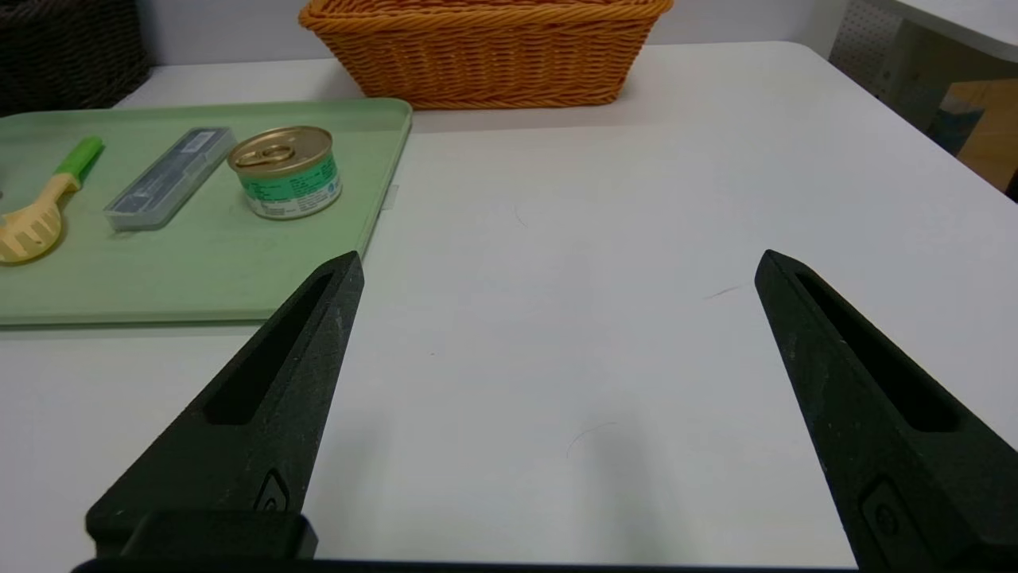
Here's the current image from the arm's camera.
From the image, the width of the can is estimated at 5.8 centimeters.
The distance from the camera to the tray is 30.0 centimeters.
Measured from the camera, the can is 31.2 centimeters away.
